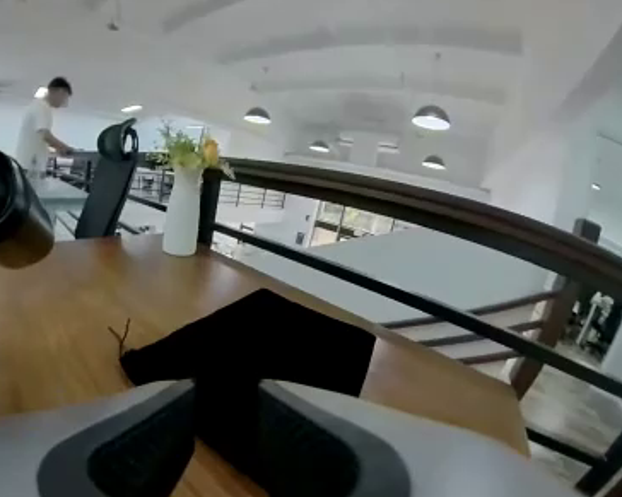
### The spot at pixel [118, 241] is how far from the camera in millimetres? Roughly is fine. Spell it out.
five hundred eighty-nine millimetres

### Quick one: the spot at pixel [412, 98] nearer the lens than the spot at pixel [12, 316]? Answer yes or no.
no

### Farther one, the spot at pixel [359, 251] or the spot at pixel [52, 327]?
the spot at pixel [359, 251]

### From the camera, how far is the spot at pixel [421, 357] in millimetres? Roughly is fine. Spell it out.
four hundred eighty-five millimetres

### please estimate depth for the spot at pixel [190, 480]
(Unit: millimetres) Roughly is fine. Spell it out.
one hundred fifty-four millimetres

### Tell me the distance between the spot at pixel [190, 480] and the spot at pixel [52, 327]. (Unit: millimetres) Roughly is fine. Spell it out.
two hundred seventy-six millimetres

